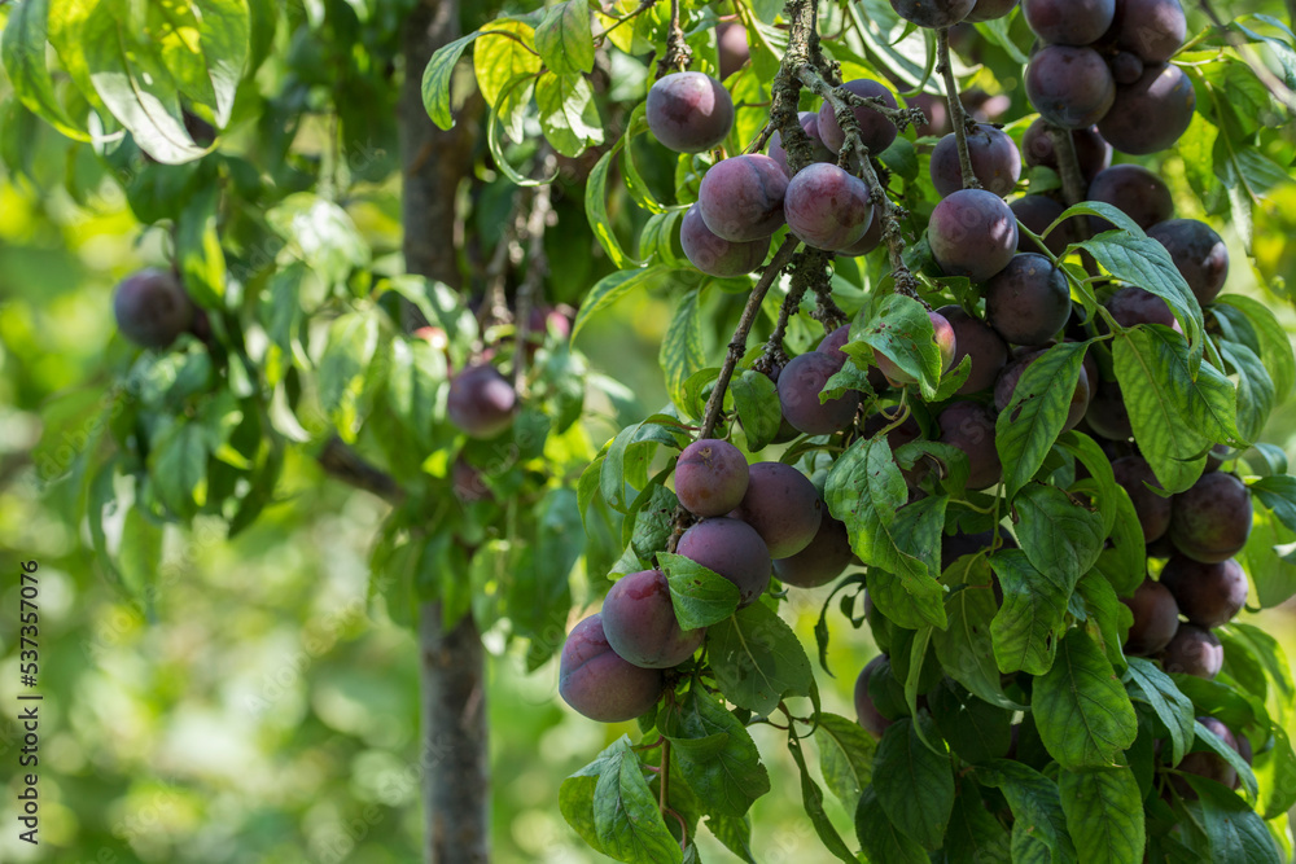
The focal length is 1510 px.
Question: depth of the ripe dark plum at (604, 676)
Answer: roughly 58.1 cm

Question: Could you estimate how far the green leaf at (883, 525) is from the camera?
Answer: roughly 53.9 cm

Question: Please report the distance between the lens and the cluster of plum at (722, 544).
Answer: roughly 56.2 cm

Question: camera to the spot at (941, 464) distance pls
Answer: roughly 58.9 cm

